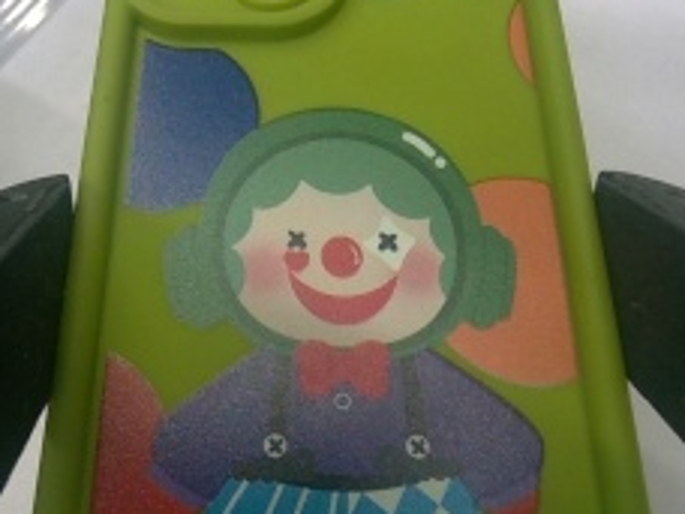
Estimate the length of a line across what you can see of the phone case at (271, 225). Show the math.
Real size ≈ 6.6 cm
Edges: (76, 225), (593, 225)
Apparent size = 593 - 76 = 517 px
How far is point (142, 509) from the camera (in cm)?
7.3
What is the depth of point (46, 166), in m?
0.238
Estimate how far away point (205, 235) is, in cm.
8.4
